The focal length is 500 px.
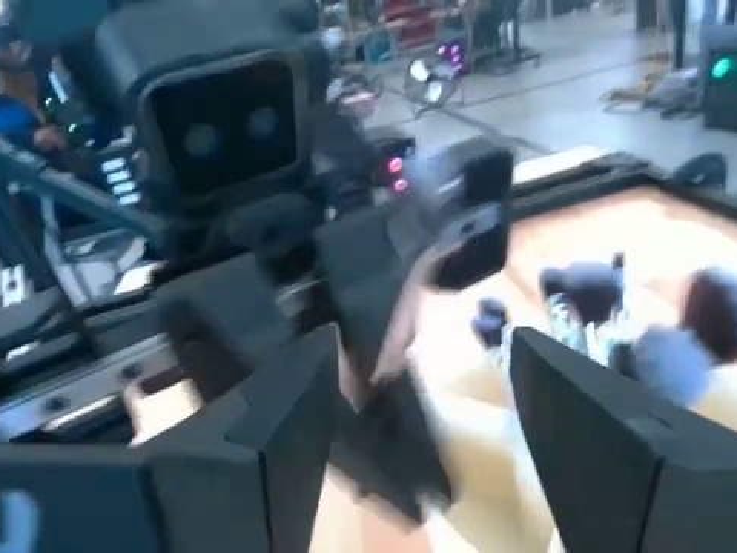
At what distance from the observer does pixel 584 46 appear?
453.9cm

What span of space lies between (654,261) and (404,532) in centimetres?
35.8

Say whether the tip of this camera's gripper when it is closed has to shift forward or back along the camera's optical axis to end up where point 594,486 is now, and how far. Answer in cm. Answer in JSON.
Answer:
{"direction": "back", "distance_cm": 3.5}

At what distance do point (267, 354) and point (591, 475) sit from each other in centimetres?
8.7

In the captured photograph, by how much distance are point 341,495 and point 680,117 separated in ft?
12.759

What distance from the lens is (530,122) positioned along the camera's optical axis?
3794mm

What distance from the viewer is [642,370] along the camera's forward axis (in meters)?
0.164

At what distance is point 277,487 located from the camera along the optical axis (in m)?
0.069

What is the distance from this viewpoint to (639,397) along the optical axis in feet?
0.242

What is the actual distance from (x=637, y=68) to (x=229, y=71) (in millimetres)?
4852

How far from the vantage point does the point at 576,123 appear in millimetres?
3565

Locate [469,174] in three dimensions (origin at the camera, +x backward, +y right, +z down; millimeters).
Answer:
(-168, 34, -34)

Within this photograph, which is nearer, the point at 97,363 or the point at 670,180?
the point at 97,363

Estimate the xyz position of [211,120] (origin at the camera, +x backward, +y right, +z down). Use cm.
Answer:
(-14.4, -4.5, -4.5)

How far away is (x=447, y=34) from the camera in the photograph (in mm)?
3986

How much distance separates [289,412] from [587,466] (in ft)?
0.151

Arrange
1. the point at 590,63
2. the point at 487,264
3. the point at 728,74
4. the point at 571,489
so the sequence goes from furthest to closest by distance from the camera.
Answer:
1. the point at 590,63
2. the point at 728,74
3. the point at 487,264
4. the point at 571,489

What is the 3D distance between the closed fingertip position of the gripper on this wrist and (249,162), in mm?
89

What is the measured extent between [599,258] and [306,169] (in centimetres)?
42.5

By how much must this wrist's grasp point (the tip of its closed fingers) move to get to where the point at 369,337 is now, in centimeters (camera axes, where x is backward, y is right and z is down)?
(-2.9, -1.2, -0.2)

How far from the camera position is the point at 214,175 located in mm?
155

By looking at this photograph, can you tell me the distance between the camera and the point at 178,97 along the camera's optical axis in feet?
0.445

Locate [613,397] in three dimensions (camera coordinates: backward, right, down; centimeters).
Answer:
(-7.4, 3.7, 1.8)

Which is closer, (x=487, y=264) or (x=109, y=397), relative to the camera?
(x=109, y=397)

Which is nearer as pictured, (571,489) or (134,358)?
(571,489)

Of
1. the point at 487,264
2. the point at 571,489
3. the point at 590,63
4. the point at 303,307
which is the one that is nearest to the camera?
the point at 571,489

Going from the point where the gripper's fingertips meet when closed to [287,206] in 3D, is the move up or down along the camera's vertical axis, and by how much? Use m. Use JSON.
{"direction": "up", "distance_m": 0.042}
